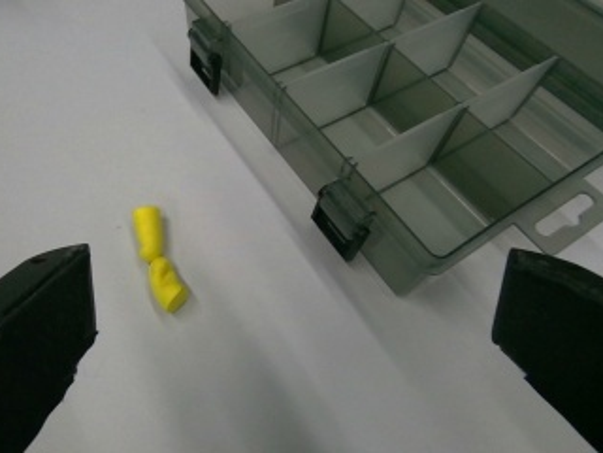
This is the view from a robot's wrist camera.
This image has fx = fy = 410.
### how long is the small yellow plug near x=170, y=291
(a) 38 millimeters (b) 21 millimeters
b

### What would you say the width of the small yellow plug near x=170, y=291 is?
12 millimeters.

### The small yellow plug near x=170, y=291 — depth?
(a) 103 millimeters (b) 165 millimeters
b

